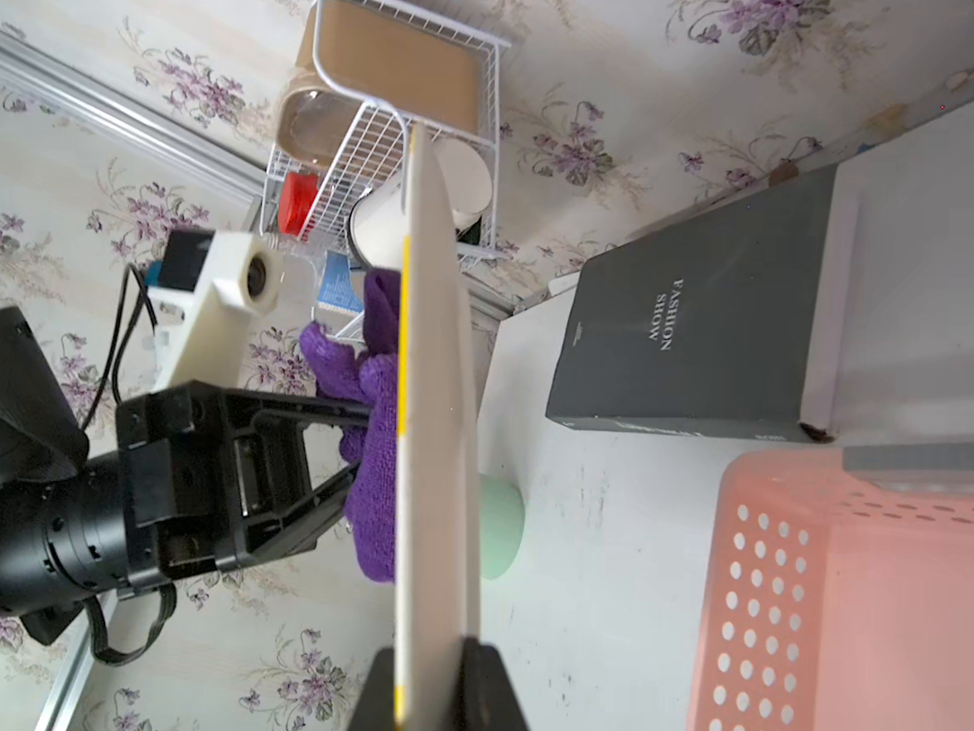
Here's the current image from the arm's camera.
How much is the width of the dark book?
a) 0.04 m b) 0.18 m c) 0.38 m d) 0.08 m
b

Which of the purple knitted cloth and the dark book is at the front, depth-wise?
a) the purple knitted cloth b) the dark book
a

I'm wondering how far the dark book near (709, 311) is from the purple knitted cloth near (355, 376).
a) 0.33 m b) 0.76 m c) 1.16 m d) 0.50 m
a

